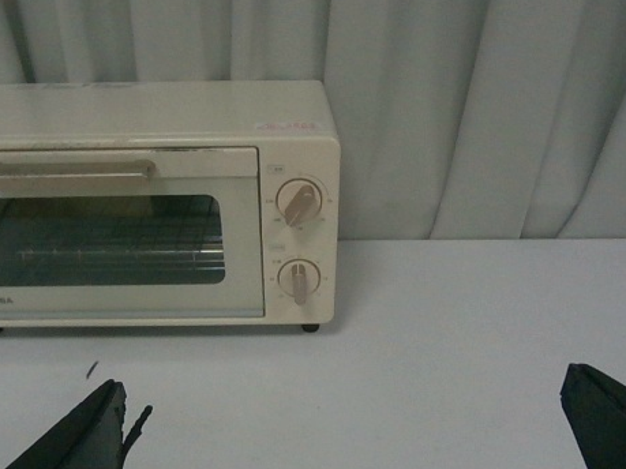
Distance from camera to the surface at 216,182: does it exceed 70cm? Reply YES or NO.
NO
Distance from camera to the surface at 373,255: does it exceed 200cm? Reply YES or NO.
NO
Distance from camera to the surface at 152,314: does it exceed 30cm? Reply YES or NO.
YES
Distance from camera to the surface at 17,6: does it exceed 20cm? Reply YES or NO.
YES
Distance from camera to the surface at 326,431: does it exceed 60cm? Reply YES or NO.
NO
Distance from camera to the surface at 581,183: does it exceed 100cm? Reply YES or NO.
NO
